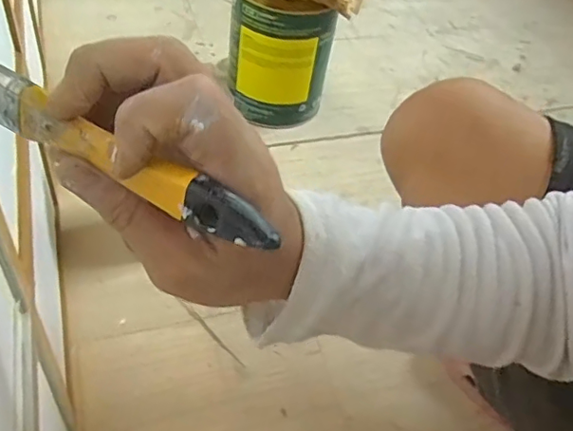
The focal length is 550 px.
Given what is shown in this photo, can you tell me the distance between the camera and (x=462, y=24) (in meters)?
1.22

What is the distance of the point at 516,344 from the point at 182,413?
0.38 meters

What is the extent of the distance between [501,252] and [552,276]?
2.9 centimetres

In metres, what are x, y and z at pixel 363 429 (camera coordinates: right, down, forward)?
(0.082, 0.228, 0.600)

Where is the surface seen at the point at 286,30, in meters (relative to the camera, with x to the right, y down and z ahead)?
(0.000, -0.264, 0.788)

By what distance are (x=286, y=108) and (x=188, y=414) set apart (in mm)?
505

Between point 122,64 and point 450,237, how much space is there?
194 mm

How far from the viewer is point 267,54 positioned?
31.97 inches

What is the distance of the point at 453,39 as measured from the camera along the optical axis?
1.19 metres

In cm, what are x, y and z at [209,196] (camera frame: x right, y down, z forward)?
(-2.7, -0.6, 18.8)

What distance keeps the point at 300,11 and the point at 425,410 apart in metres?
0.54

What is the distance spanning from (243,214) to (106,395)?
1.536 ft

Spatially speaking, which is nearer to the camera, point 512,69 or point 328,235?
point 328,235

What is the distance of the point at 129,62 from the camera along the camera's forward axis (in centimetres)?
19.2

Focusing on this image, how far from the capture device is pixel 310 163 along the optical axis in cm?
87.9

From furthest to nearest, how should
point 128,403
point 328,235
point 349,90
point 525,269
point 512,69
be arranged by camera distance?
point 512,69, point 349,90, point 128,403, point 525,269, point 328,235

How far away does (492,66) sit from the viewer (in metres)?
1.15

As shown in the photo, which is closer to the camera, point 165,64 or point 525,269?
point 165,64

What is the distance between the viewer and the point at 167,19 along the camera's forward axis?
113.3cm

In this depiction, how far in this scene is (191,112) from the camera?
6.91 inches

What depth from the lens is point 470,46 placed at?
1186 mm

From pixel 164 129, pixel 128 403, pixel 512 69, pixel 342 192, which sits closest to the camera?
pixel 164 129

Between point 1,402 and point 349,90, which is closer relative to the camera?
point 1,402
